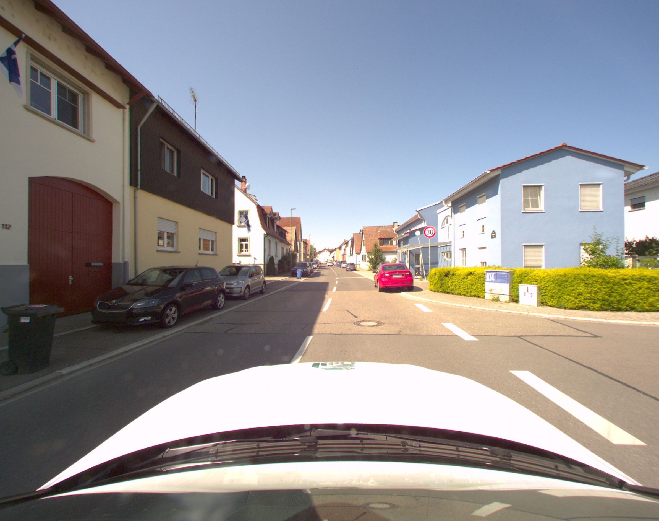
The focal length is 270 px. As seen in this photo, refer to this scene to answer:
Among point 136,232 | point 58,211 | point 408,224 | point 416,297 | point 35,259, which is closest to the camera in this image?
point 35,259

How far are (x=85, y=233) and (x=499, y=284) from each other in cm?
1348

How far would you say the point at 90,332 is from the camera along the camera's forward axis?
562 centimetres

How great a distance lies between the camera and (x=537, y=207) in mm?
12751

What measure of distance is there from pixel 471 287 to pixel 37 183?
13.8 meters

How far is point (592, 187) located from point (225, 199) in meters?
19.6

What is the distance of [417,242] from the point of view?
23.2 metres

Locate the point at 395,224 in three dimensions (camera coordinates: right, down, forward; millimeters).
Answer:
(11486, -6096, 46525)

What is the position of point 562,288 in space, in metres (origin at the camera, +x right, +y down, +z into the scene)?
(6.99, 0.84, 8.02)

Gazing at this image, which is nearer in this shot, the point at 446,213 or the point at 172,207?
the point at 172,207

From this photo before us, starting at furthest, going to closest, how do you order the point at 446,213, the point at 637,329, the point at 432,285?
the point at 446,213 → the point at 432,285 → the point at 637,329

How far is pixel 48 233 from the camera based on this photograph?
693cm

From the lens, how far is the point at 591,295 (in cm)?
758

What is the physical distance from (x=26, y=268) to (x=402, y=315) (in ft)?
30.7

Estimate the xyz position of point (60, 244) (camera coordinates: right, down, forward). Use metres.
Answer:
(-7.24, -0.42, 7.25)

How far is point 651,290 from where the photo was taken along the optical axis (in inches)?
287

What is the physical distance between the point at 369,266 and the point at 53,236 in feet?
132

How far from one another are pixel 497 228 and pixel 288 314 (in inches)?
432

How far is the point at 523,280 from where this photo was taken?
355 inches

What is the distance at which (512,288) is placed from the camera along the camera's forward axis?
9.31m

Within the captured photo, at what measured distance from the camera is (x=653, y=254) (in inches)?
543

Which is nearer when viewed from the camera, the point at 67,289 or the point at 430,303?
the point at 67,289

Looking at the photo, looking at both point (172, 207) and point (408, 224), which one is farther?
point (408, 224)
